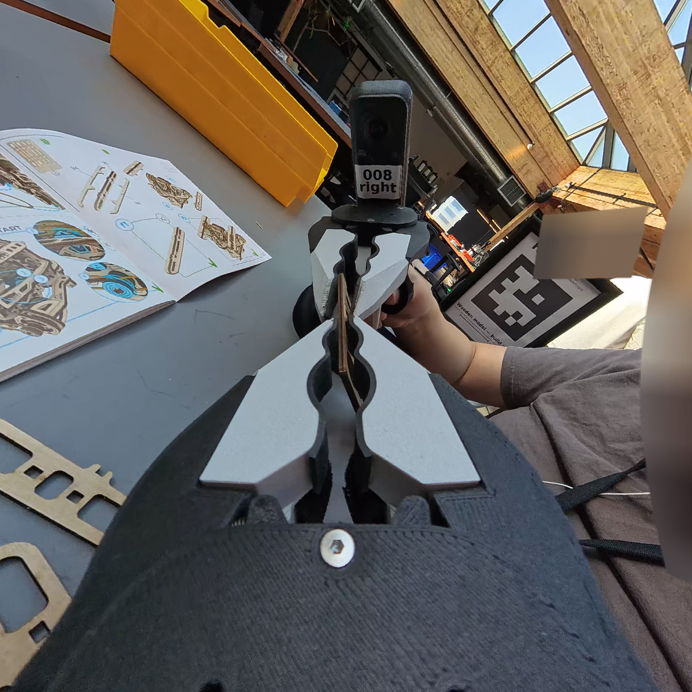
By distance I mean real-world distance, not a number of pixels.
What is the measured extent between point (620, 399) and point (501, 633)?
39.4 centimetres

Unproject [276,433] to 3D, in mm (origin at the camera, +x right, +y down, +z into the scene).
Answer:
(-18, 23, 76)

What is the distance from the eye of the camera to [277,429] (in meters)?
0.077

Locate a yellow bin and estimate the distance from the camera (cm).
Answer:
(224, 93), 36.8 cm

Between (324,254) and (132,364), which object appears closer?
(132,364)

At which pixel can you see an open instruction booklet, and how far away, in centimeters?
(112, 232), 19.1 centimeters

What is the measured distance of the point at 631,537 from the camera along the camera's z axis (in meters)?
0.242

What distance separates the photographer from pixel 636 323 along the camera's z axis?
10.279 ft

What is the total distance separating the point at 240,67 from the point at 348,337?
16.51 inches

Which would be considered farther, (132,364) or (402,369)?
(132,364)

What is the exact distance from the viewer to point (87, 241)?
170 mm

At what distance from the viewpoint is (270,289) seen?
28.6 cm

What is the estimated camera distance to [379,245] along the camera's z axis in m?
0.205

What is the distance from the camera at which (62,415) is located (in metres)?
0.122

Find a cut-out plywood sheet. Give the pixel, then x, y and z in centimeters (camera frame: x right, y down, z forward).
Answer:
(48, 487), at (-10.9, 5.2, 10.7)

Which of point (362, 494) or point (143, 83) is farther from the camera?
point (143, 83)

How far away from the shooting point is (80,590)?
0.160 ft

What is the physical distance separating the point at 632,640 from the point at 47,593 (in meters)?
0.349

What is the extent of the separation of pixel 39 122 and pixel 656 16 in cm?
493.4

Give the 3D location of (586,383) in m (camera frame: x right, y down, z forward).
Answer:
(0.289, 0.045, 0.350)
